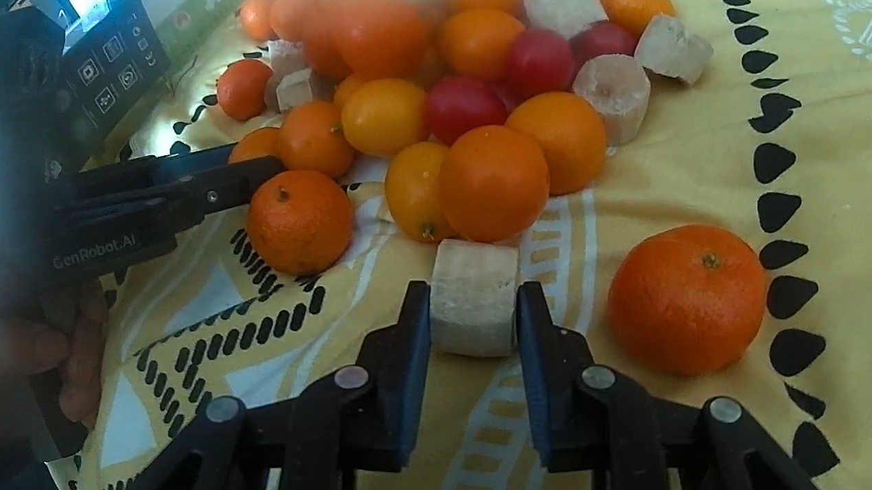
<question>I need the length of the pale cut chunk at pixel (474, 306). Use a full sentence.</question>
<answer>Along its longest axis, the pale cut chunk at pixel (474, 306) measures 3.3 cm.</answer>
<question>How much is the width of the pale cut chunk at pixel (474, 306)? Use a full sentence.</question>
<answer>A grasp on the pale cut chunk at pixel (474, 306) requires a jaw opening of about 2.3 cm.</answer>
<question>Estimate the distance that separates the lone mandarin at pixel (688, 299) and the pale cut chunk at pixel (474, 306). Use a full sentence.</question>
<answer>The distance of the lone mandarin at pixel (688, 299) from the pale cut chunk at pixel (474, 306) is about 5.6 cm.</answer>
